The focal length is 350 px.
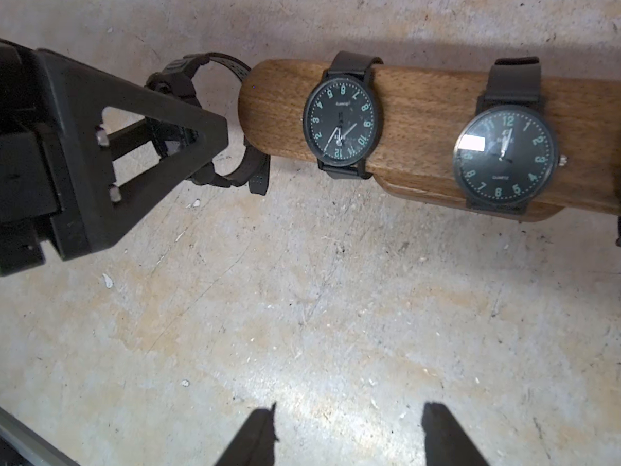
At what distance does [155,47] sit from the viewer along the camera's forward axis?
1.194 ft

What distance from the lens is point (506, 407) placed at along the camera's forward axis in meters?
0.20

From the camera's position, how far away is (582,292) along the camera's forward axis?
191 mm

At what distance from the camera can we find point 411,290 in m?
0.23

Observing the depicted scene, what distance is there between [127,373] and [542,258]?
1.136ft

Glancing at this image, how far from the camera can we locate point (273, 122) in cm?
19.3

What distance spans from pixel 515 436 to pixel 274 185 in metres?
0.23

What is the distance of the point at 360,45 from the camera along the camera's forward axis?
0.27 metres

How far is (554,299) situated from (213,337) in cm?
25.1

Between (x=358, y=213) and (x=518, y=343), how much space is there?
0.13 meters

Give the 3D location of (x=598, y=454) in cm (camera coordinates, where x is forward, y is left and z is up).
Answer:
(17.9, -16.4, -11.7)

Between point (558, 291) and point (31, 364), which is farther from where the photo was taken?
point (31, 364)

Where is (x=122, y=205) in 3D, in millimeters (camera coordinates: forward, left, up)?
(152, 76, 10)

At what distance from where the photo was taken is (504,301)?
0.21 m

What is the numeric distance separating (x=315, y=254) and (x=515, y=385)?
0.16 metres

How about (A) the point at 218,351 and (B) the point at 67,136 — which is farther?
(A) the point at 218,351

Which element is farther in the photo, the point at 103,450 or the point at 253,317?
the point at 103,450

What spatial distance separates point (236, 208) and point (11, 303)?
0.958 feet

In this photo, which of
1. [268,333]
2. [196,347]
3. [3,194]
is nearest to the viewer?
[3,194]

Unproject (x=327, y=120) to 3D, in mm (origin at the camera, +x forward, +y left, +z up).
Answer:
(174, -10, 52)

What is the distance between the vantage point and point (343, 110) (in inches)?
6.67

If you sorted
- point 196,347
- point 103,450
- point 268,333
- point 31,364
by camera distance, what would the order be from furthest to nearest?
point 31,364
point 103,450
point 196,347
point 268,333

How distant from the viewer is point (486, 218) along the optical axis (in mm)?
218
